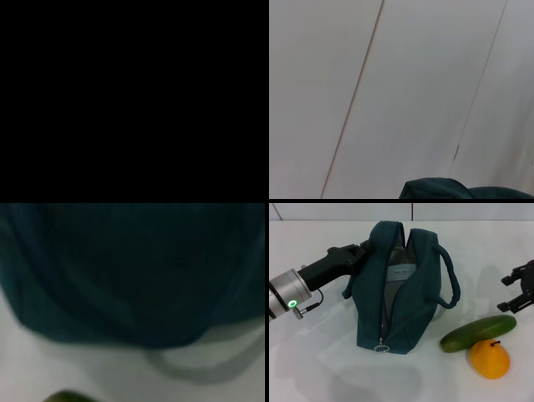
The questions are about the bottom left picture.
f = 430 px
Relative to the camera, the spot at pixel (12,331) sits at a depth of 34.0 centimeters.
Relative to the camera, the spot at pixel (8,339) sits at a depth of 33.8 centimeters.
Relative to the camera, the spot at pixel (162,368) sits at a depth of 28.6 centimeters.
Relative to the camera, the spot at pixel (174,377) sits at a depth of 28.2 centimeters.
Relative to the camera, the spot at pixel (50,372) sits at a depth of 31.6 centimeters.
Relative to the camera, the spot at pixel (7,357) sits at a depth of 33.4 centimeters.
